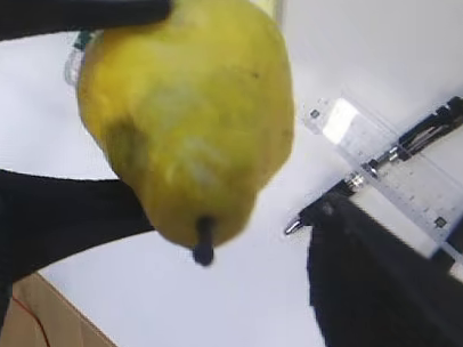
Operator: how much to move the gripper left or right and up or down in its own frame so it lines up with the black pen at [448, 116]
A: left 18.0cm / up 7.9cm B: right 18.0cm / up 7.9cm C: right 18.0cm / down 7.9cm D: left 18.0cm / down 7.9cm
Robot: C
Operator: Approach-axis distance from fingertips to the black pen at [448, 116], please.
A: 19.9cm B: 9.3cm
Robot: A
